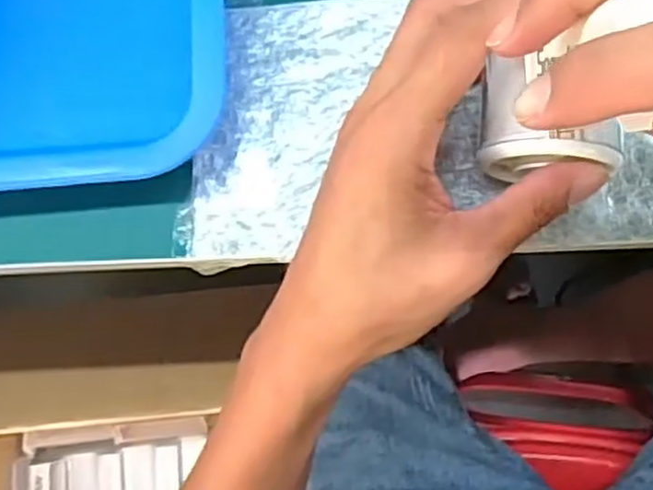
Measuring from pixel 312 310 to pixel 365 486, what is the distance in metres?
0.28

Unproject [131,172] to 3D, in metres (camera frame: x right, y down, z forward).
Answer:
(-0.077, -0.030, 0.307)

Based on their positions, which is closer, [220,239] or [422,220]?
[422,220]

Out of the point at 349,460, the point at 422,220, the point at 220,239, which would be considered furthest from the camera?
the point at 349,460

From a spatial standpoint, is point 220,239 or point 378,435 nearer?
point 220,239

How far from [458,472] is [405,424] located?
0.174ft

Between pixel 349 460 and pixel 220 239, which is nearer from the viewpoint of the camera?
pixel 220 239

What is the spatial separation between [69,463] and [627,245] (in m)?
0.78

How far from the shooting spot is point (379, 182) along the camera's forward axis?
0.24 metres

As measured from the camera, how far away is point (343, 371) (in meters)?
0.27

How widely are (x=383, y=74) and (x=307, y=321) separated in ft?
0.31

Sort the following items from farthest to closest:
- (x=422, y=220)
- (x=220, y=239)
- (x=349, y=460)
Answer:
(x=349, y=460) → (x=220, y=239) → (x=422, y=220)

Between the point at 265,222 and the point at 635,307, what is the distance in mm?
530

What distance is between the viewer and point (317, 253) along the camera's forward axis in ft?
0.86

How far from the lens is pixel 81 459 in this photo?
0.91 metres

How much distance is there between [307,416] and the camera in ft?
0.91

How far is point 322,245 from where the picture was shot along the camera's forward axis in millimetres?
260

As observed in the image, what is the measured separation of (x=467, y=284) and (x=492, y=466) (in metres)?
0.31

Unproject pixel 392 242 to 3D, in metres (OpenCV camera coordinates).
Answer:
(0.024, -0.001, 0.245)

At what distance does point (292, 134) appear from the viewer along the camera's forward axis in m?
0.33

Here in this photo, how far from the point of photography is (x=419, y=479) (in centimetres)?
49.5

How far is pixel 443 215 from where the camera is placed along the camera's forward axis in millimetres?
250

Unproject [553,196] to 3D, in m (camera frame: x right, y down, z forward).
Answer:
(0.085, -0.018, 0.254)
